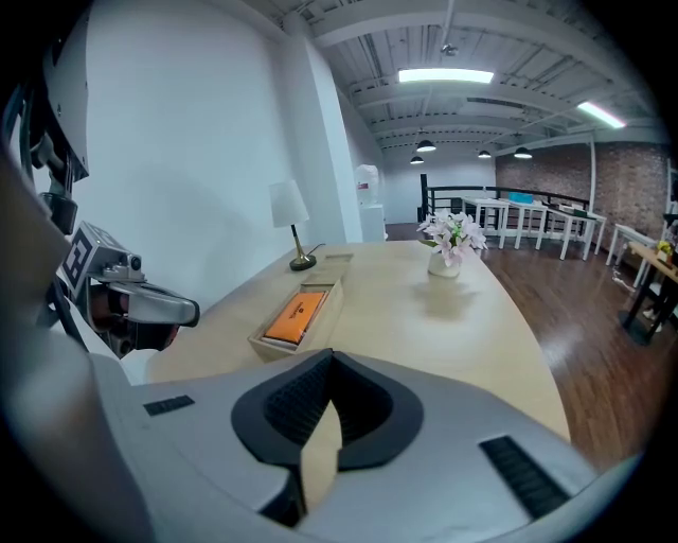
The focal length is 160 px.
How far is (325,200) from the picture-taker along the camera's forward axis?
1.17 meters

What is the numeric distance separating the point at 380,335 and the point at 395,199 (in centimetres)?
553.9

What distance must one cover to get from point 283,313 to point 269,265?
23.05 inches

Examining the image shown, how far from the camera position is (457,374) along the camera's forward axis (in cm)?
20.2

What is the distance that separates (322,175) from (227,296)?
3.294 ft

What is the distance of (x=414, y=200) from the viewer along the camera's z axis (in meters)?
4.71

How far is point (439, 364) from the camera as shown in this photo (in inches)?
9.09

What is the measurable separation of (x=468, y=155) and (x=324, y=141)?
220.49 inches

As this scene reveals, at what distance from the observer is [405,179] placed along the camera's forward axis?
463.9cm

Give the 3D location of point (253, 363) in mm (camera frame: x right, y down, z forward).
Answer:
(-185, 209, 300)

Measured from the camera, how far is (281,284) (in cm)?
61.8

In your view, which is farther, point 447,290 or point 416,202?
point 416,202

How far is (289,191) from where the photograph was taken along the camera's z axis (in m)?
0.57

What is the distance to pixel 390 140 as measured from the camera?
4.22 meters

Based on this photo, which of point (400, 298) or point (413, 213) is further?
point (413, 213)

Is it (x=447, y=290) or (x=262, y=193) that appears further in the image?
(x=262, y=193)

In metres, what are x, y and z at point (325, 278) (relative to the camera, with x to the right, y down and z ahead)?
(-0.032, 0.027, 0.444)
